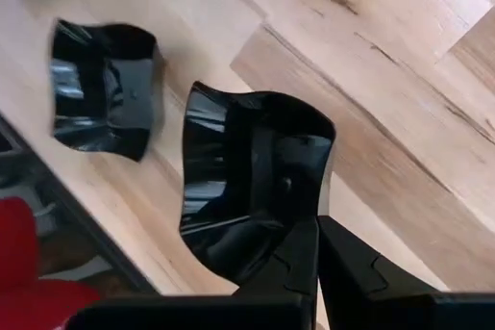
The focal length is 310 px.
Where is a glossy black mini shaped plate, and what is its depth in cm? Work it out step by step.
Pixel: (106, 63)
Edge pixels: (102, 151), (110, 25)
Size in the image = √((110 - 102)² + (151 - 25)²) = 126 px
Physical size ≈ 8.3 cm
Distance = focal length × physical size / size in the image = 310 × 8.3 / 126 = 20.4 cm
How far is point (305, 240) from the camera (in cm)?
8.3
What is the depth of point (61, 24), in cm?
20.7
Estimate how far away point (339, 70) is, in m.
0.200
